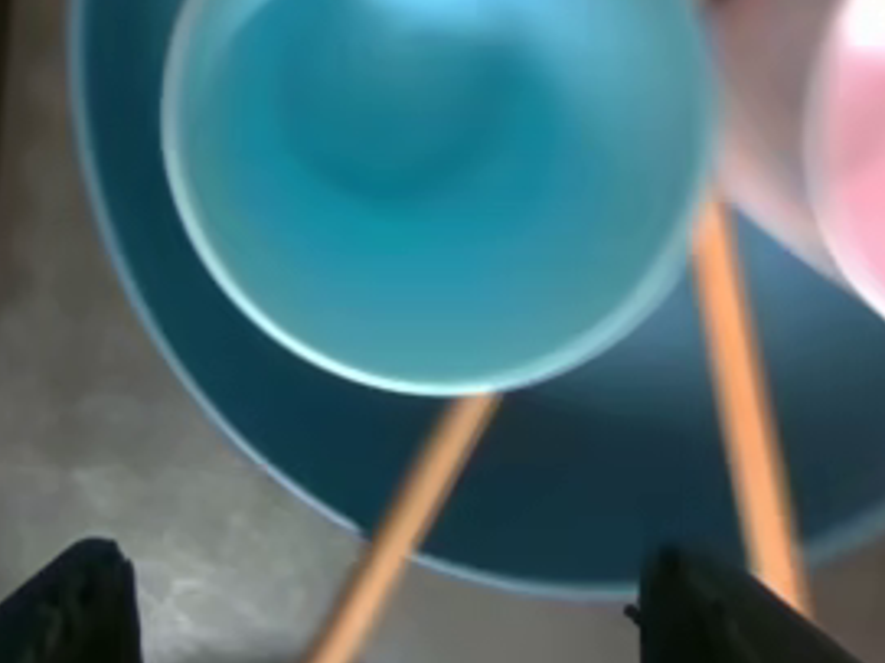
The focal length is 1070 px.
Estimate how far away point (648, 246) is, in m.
0.155
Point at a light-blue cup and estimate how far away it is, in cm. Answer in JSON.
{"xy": [442, 102], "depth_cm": 22.4}
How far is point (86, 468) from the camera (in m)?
0.239
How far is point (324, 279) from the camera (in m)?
0.173
